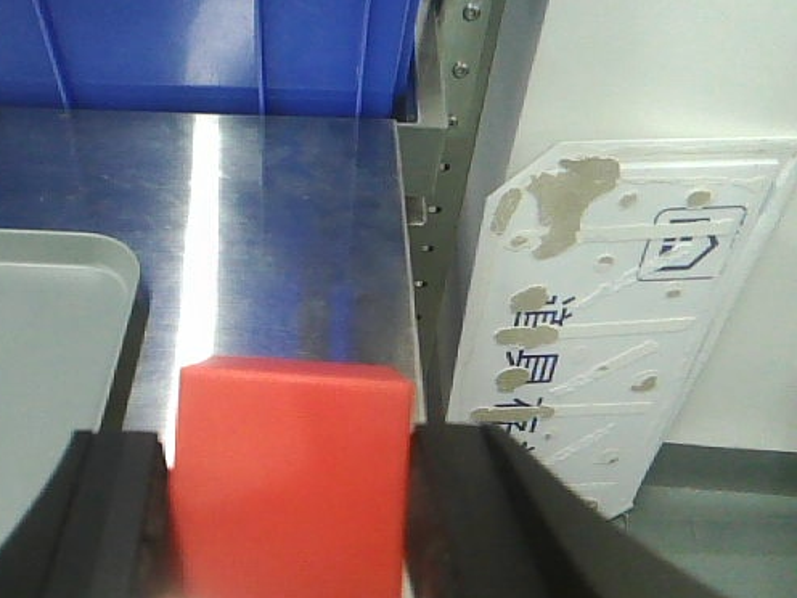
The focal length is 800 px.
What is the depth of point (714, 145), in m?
0.803
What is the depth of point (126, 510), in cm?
9.5
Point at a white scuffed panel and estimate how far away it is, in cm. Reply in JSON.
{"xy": [624, 294], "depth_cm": 91.6}
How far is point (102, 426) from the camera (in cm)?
35.3
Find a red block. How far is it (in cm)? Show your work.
Pixel: (288, 491)
Edges: (168, 483), (407, 498)
Size in pixels = √((407 − 168)² + (498 − 483)²) = 239 px
True size ≈ 3.3 cm
Depth = focal length × true size ÷ size in pixels = 800 × 3.3 ÷ 239 = 11.0 cm
